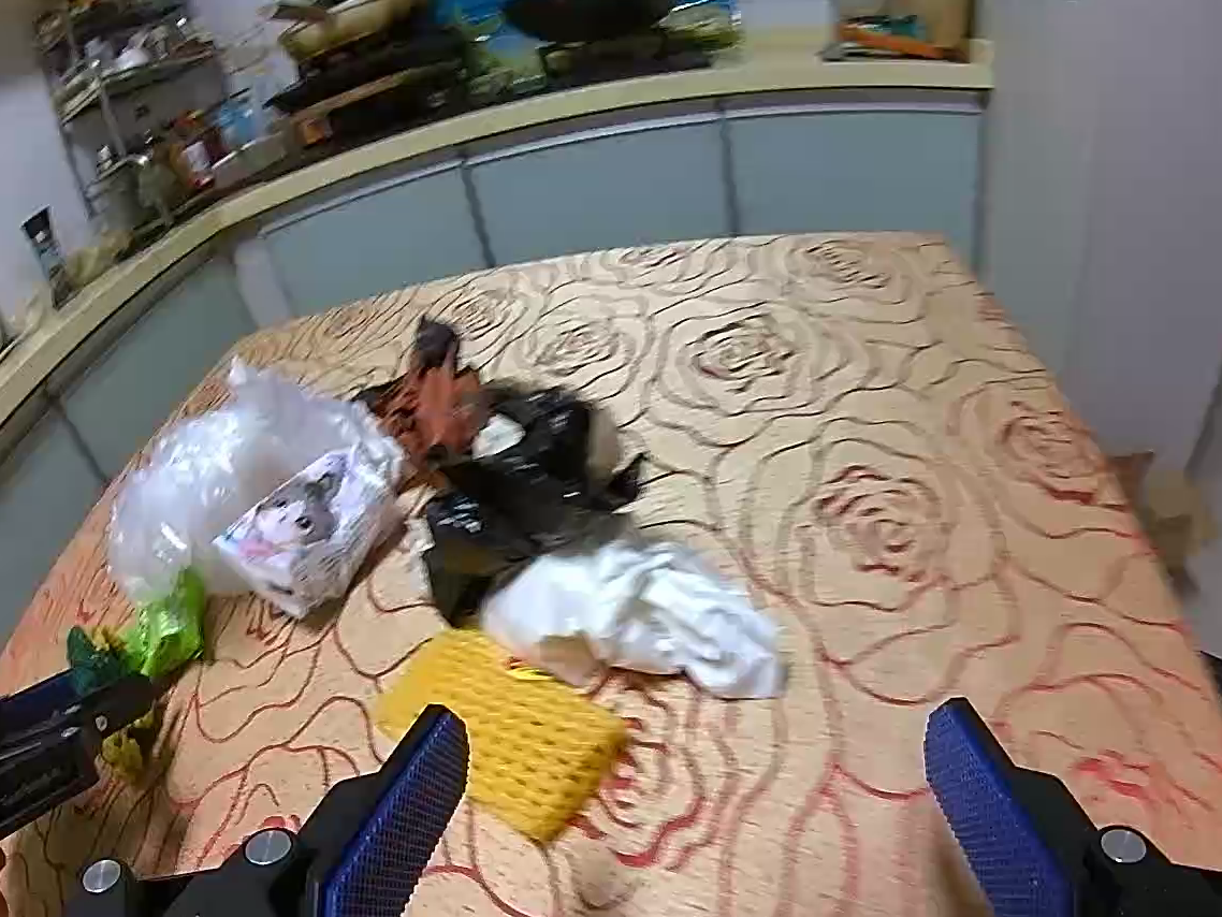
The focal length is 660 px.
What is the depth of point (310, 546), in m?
0.230
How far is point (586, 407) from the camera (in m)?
0.191
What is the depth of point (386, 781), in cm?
8.6
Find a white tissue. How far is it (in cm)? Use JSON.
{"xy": [627, 602], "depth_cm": 18.7}
